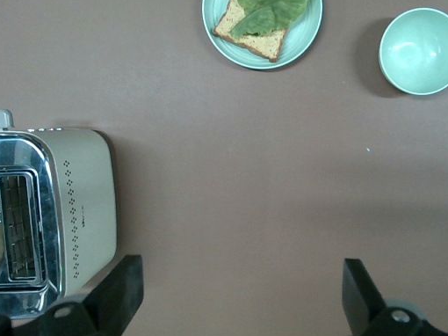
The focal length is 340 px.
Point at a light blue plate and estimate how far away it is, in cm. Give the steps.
Pixel: (303, 30)
Endpoints: (202, 7), (321, 7)
Size in the image = 321 - 202 = 119 px
Real size ~ 19.9 cm
Distance from the camera = focal length * real size / size in the image = 340 * 19.9 / 119 = 56.9 cm
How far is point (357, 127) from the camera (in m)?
0.595
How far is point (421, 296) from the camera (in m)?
0.613
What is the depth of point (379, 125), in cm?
59.4
